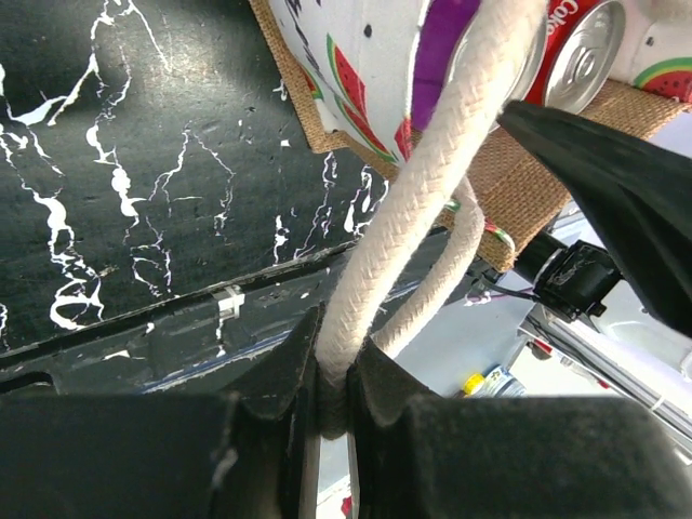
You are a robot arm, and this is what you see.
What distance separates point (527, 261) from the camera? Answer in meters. 0.516 m.
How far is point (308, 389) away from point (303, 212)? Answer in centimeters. 23.6 cm.
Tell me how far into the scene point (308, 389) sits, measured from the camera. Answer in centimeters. 7.8 cm.
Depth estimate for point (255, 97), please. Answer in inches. 9.2 in.
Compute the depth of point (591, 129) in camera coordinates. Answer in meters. 0.093 m.
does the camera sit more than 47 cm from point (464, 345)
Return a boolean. True
